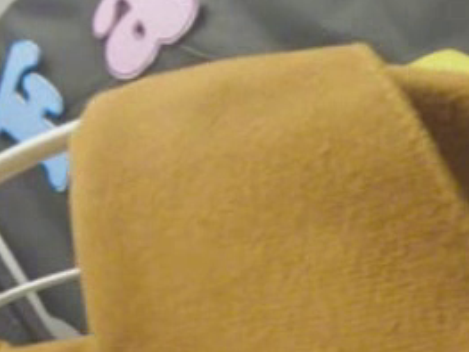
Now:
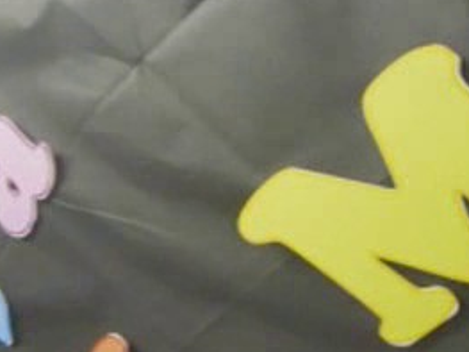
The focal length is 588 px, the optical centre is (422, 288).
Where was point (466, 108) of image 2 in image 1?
out of view
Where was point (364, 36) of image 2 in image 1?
out of view
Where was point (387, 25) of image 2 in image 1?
out of view
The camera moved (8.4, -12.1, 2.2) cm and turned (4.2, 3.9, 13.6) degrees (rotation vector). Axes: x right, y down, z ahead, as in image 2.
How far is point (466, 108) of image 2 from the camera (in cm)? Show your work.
Match in image 1: out of view, so can't triangulate
Depth: about 67.1 cm
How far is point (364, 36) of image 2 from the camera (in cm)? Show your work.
Match in image 1: out of view, so can't triangulate
Depth: about 65.9 cm
